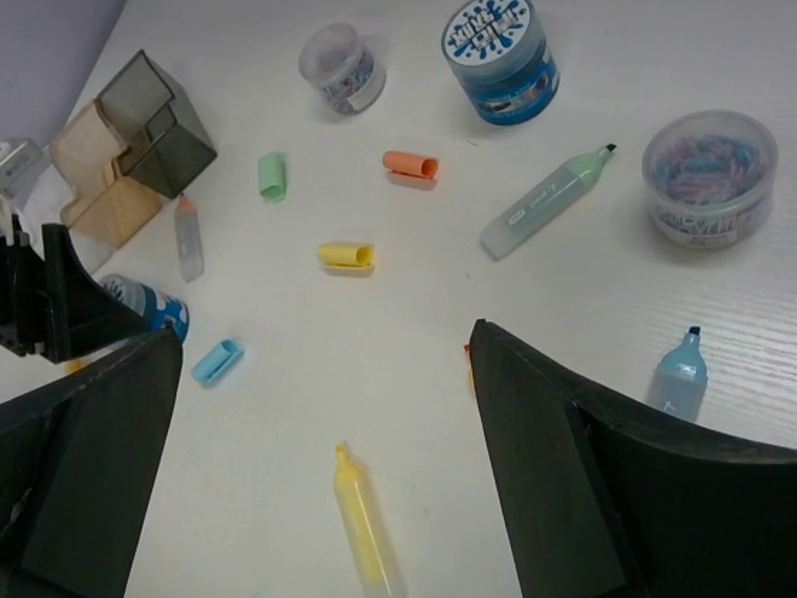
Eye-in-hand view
Which lateral side of the yellow pen at (380, 578), as seen in the photo, are the fingertips on? left
Relative position in the image: is the green pen at (577, 177) right or left of the orange eraser at (413, 165)? right
Someone wants to drag the blue eraser at (225, 352) to the yellow pen at (380, 578). Do they drag it right or left in the picture? right
Judging by the camera view, is the green eraser at (271, 163) within 7 in of the gripper's fingertips, straight-line? no
